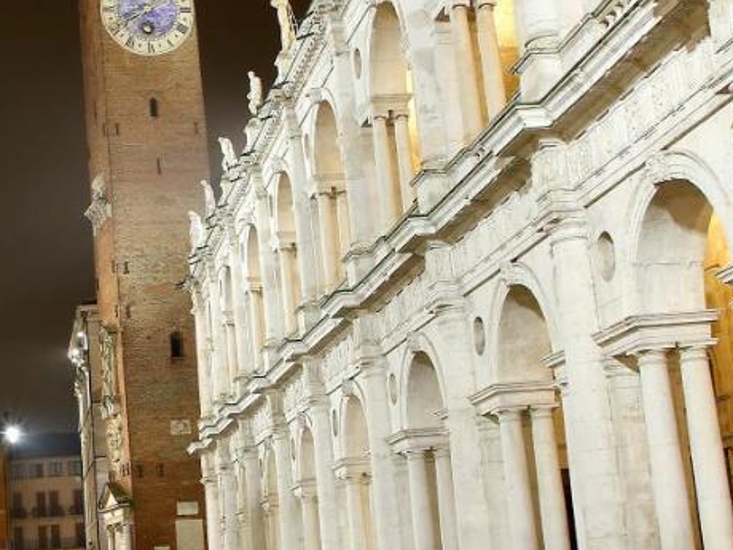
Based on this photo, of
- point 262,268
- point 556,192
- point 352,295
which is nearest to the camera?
point 556,192

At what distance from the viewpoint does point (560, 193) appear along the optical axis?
18.9 metres

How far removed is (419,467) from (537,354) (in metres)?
4.93

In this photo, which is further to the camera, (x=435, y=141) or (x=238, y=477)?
(x=238, y=477)

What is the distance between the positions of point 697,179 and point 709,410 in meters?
2.87

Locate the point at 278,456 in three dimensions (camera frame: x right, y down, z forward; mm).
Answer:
(-2119, 4323, 37344)

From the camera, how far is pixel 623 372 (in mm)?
18253

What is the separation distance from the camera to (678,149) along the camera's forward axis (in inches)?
629

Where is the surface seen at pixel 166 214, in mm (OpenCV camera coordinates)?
(-7258, -2200, 56429)

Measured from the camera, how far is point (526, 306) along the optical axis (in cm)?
2163

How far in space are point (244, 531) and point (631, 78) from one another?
27656 millimetres

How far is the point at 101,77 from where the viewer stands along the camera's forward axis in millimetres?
56822

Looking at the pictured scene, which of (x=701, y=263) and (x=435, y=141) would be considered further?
(x=435, y=141)

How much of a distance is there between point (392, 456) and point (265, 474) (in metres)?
12.6

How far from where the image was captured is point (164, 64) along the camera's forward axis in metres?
57.2

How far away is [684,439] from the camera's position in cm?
2153

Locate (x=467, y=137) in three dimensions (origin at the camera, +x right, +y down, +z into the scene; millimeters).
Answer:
(1435, -1992, 23047)

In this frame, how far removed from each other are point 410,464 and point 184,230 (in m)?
31.5

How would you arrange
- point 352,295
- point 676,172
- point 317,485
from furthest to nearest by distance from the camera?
1. point 317,485
2. point 352,295
3. point 676,172

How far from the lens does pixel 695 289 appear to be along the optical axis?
17486 mm

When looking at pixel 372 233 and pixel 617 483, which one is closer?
pixel 617 483

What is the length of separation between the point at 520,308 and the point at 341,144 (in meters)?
8.01

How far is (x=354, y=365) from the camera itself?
28.9 m
